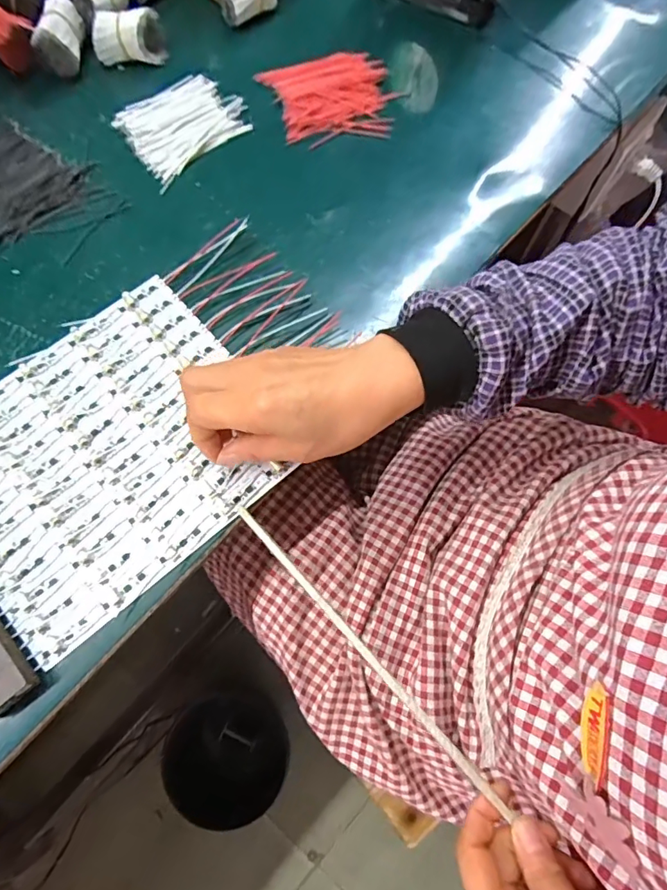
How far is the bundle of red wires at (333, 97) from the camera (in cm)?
42.4
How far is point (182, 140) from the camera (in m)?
0.412
